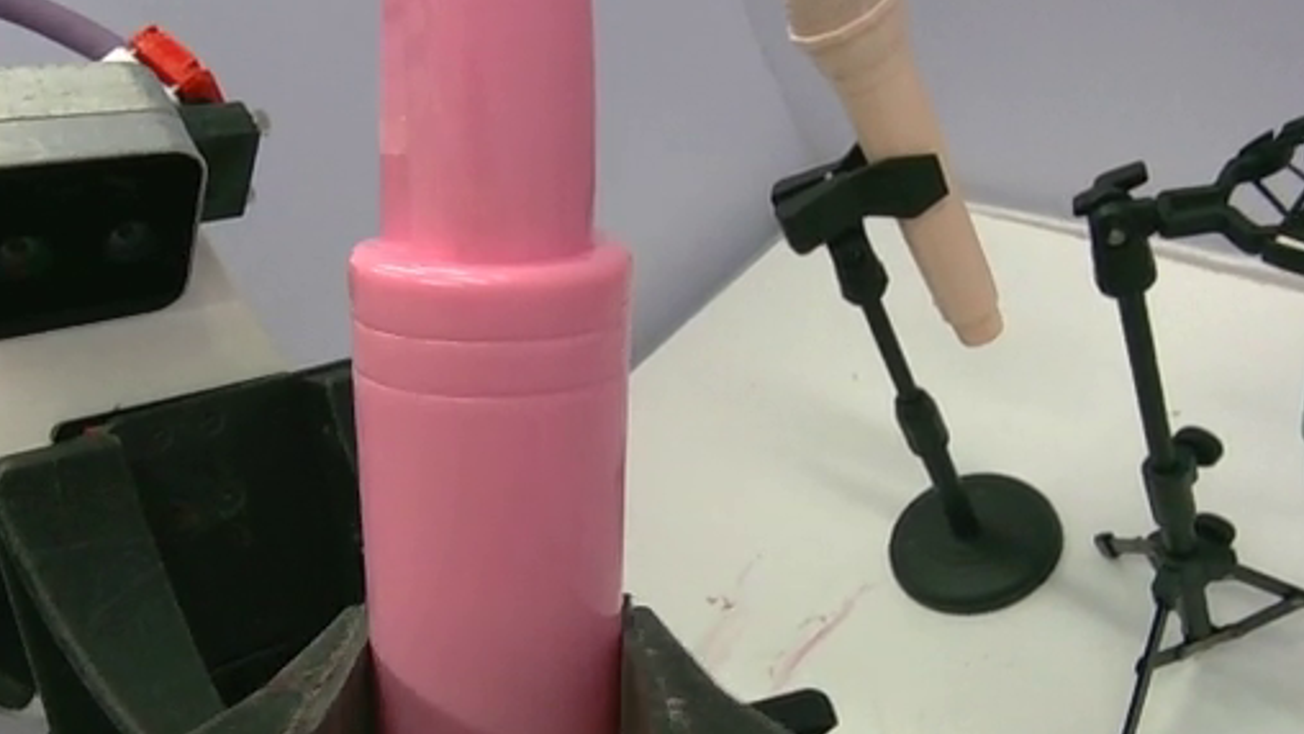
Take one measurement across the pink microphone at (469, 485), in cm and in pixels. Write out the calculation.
Real size ≈ 3.0 cm
Edge pixels: (363, 485), (622, 485)
Apparent size = 622 - 363 = 259 px
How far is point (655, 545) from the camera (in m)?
0.842
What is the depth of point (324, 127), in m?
0.848
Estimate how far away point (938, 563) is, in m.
0.670
